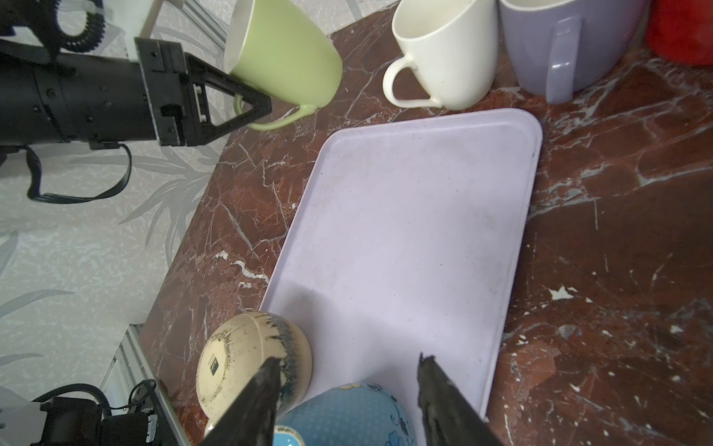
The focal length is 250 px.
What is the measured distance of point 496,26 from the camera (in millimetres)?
216

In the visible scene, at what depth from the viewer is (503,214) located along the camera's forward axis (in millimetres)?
221

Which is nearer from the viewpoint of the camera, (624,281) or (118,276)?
(624,281)

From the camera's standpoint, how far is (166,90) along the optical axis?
175 millimetres

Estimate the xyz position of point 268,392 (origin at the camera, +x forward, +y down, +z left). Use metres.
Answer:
(0.079, 0.050, 0.028)

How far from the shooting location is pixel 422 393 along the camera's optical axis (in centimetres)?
8.9

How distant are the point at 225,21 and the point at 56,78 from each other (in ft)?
2.061

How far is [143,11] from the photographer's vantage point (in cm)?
18.1

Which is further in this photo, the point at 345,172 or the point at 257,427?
the point at 345,172

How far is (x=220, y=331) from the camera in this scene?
241 mm

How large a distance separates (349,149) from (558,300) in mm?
279

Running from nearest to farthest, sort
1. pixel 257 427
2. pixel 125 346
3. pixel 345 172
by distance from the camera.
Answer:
pixel 257 427
pixel 345 172
pixel 125 346

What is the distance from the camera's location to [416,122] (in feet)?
0.984

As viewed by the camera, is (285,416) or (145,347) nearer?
(285,416)

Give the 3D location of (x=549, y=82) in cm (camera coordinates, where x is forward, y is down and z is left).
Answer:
(18.0, -8.9, -13.1)

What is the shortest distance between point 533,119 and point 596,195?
0.245 feet

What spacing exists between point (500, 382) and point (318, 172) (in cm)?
30.8

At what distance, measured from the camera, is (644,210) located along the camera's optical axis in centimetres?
17.8

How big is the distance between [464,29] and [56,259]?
79.9 cm

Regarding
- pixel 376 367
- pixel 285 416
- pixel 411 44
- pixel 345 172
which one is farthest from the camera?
pixel 345 172

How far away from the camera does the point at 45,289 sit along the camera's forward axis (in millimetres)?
494

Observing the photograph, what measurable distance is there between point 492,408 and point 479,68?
0.258 metres

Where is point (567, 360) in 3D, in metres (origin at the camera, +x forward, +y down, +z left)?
(0.172, 0.084, -0.138)
